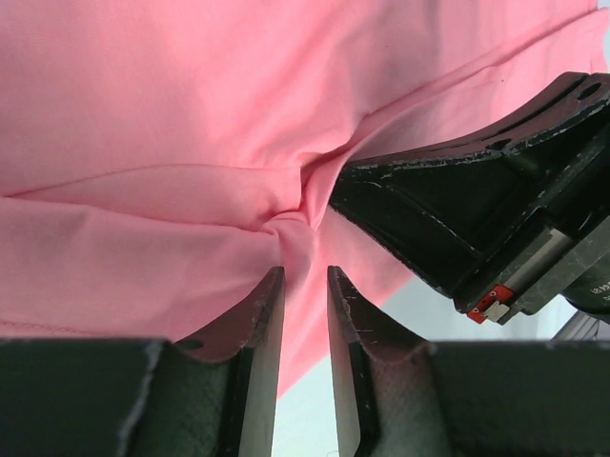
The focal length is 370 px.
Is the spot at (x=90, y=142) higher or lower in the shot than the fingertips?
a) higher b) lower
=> a)
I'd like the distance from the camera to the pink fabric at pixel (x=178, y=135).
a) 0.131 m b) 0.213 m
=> a)
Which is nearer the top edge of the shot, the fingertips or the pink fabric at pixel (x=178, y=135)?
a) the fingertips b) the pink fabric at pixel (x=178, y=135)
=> b)
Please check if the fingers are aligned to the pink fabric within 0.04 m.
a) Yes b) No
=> b)
